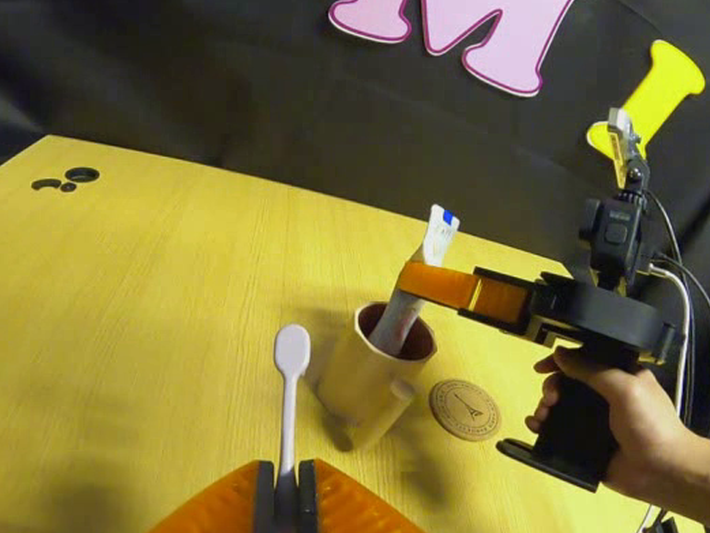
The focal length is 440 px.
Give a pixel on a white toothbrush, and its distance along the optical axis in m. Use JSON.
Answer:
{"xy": [290, 360], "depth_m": 0.164}

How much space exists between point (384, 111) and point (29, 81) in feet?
1.95

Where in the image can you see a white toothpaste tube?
(439, 232)

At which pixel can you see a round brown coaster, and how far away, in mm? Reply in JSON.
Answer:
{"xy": [465, 409], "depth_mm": 447}

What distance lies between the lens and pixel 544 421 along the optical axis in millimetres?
252

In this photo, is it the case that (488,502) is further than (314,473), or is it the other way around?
(488,502)

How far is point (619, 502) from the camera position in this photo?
0.39m

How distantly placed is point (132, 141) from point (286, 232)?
0.34 metres

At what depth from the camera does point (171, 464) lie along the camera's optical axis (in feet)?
0.92

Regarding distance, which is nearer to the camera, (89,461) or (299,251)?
(89,461)

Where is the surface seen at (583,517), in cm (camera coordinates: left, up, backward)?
(-26.7, -30.4, -35.8)

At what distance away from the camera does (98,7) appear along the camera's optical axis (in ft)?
1.48

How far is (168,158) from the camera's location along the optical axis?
0.69 meters

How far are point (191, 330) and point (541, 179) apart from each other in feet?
2.17

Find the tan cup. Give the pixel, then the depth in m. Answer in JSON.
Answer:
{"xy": [367, 381], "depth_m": 0.344}

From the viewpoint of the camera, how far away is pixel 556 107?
25.11 inches

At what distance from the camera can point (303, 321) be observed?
0.48 m

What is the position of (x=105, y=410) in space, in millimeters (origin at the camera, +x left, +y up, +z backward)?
(197, -133, -293)

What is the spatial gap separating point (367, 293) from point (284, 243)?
0.14 metres

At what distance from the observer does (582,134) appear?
674 millimetres

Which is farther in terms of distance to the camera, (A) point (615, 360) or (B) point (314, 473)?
(A) point (615, 360)
